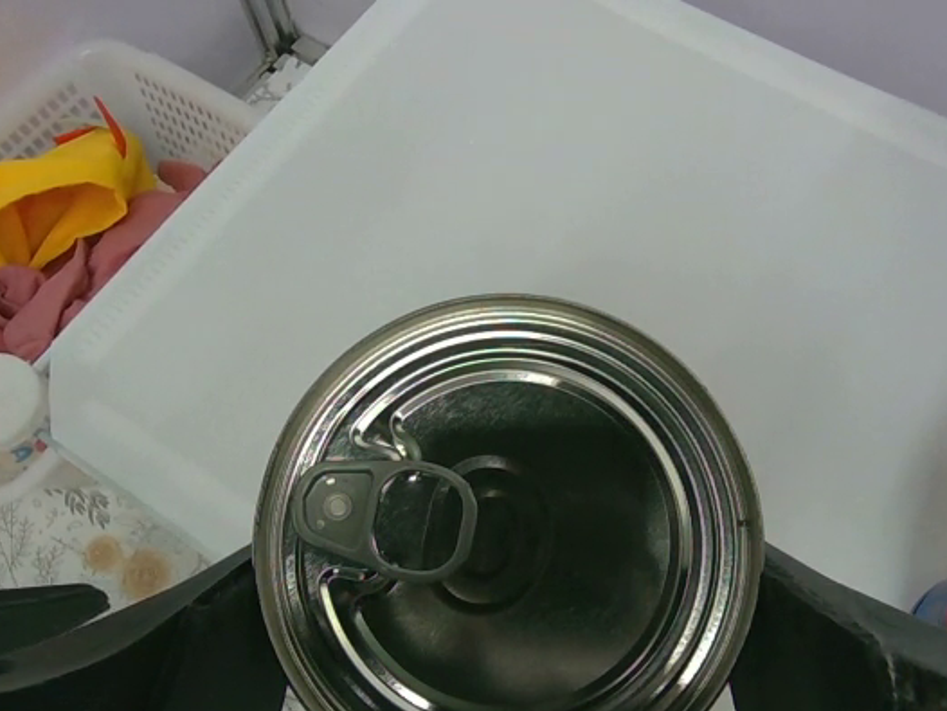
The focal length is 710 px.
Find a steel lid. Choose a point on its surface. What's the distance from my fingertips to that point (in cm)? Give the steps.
Where the fingertips would meet: at (509, 528), depth ~ 14.9 cm
Steel lid: at (524, 675), depth ~ 11.7 cm
Ahead = object depth - fingertip depth = 11.7 - 14.9 = -3.2 cm
Right of the fingertips ~ 0.3 cm
Down from the fingertips ~ 2.1 cm
Straight-line distance = sqrt(ahead**2 + right**2 + down**2) = sqrt((-3.2)**2 + 0.3**2 + 2.1**2) = 3.8 cm
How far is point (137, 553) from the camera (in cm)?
54.4
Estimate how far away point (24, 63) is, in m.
0.560
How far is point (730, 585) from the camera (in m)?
0.112
